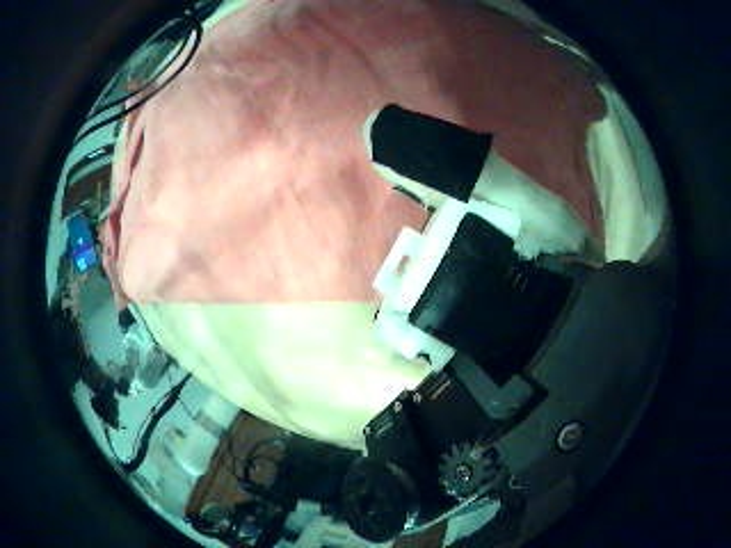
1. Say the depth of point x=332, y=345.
10 cm.
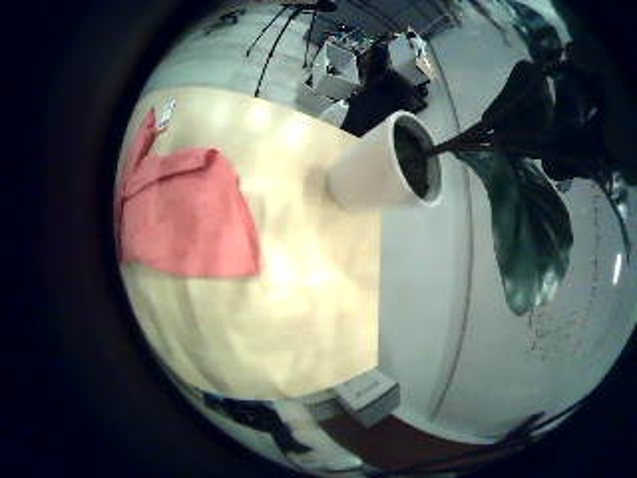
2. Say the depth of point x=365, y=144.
24 cm.
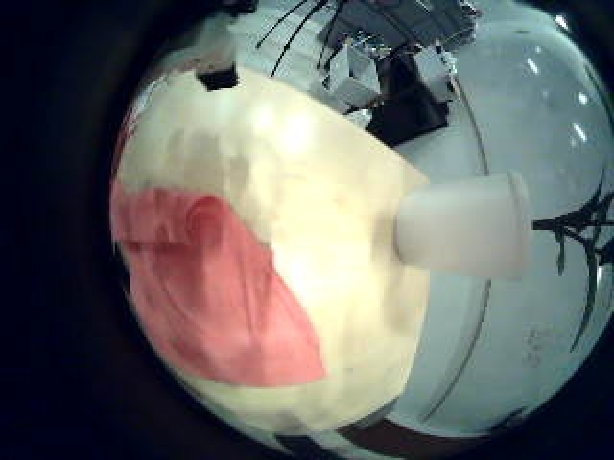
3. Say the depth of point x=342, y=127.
20 cm.
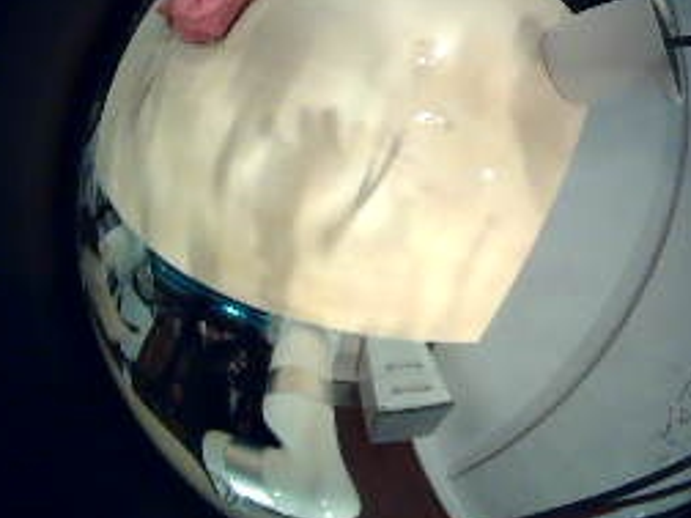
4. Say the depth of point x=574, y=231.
43 cm.
